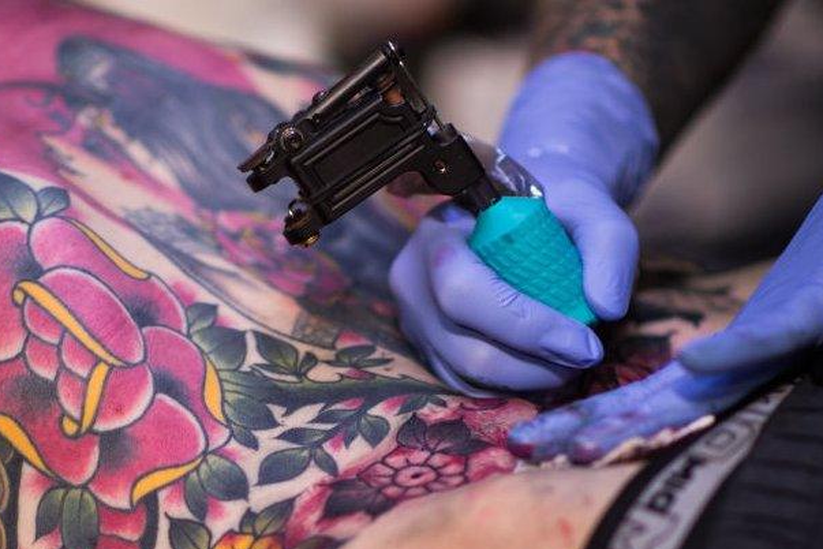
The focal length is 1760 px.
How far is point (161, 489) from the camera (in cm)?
56.9
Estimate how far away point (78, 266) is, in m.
0.596
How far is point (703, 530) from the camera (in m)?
0.509
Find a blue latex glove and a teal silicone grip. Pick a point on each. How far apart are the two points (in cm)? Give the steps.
Blue latex glove: pixel (582, 194), depth ≈ 63.0 cm
Teal silicone grip: pixel (532, 254), depth ≈ 59.3 cm
Difference in the image plane ≈ 3.3 cm
Depth difference = 63.0 - 59.3 = 3.7 cm
Distance = √(difference in the image plane² + depth difference²) = √(3.3² + 3.7²) = 5.0 cm
